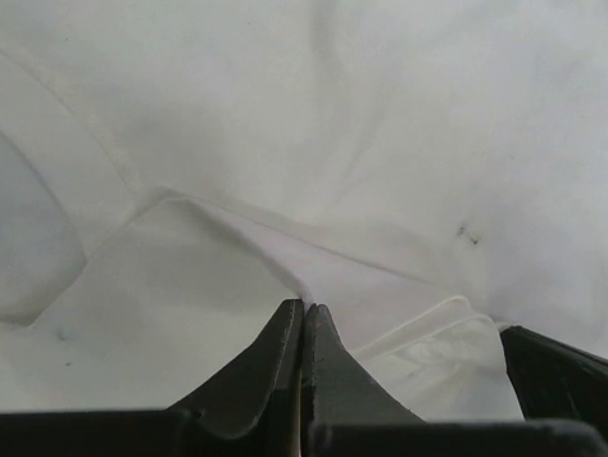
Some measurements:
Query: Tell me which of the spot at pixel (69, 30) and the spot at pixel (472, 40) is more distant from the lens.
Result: The spot at pixel (472, 40)
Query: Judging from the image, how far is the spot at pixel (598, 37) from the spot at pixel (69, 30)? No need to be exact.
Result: 0.25 m
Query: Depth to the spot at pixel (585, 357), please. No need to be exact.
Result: 0.22 m
